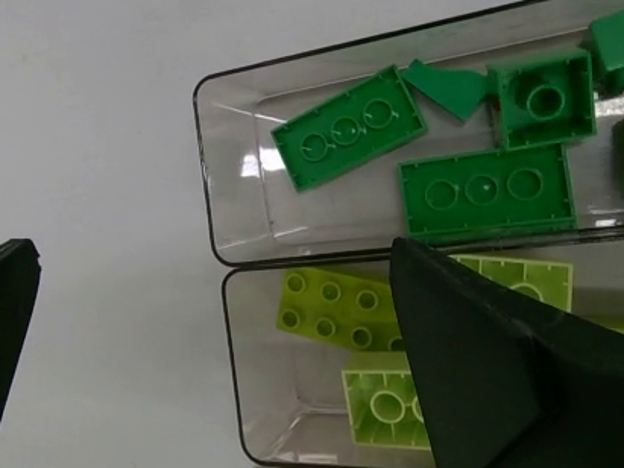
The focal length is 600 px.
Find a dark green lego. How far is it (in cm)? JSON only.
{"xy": [371, 117], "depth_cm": 25.9}
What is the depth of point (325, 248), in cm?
27.8
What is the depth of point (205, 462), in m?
0.309
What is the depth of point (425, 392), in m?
0.124
